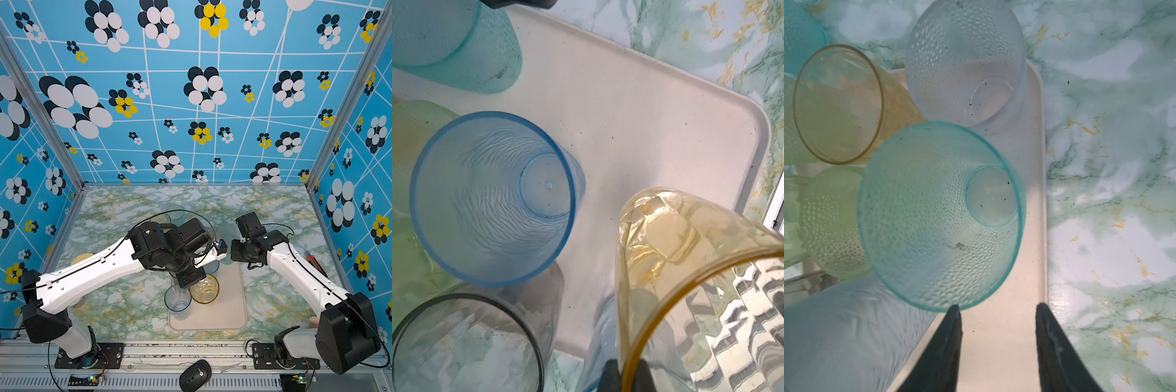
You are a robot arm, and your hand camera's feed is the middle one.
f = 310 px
- Out of the spot at pixel [401, 285] and the tray seen at [666, 130], which one is the farther away?
- The tray seen at [666, 130], I'd say.
- From the camera, how far is the spot at pixel [753, 158]?
- 28.0 centimetres.
- If I'm looking through this camera, how far away is the spot at pixel [713, 98]?
- About 28.1 centimetres from the camera.
- From where this photo was taken, how far away is the spot at pixel [742, 177]?
- Depth: 28.3 centimetres.
- Which object lies further away from the lens, the spot at pixel [436, 13] or the spot at pixel [728, 20]?
- That would be the spot at pixel [728, 20].
